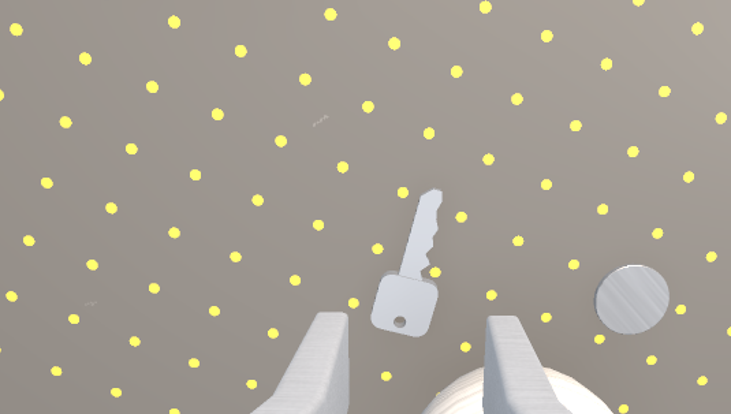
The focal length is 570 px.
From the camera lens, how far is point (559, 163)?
16.8 centimetres

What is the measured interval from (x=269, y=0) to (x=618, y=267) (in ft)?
0.43

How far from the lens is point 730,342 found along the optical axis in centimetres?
17.9

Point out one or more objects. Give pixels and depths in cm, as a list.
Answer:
- coin (631, 298): 17.6 cm
- key (409, 280): 17.7 cm

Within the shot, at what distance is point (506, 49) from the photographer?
0.16 metres

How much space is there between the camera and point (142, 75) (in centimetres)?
17.0

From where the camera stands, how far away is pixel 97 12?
16.6cm

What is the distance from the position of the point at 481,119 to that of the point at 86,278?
13.1 cm

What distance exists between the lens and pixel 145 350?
7.55 inches

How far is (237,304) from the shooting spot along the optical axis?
18.6 centimetres

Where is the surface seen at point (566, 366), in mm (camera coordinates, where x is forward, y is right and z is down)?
(185, 67, 53)

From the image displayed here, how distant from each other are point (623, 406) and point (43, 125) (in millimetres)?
203

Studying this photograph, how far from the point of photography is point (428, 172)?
17.1 centimetres

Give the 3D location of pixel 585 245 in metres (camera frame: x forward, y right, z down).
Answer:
(0.174, 0.069, 0.012)
